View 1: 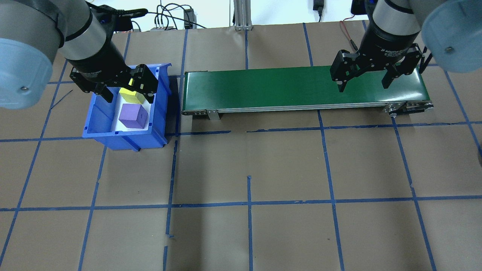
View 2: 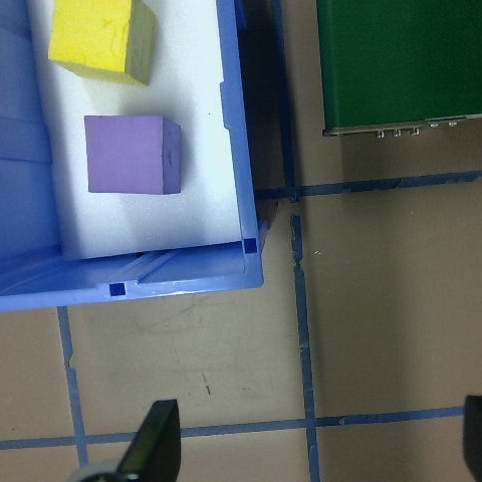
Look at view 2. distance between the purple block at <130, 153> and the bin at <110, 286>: 0.10m.
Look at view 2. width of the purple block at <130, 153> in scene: 0.08m.
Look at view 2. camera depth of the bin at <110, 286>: 0.32m.
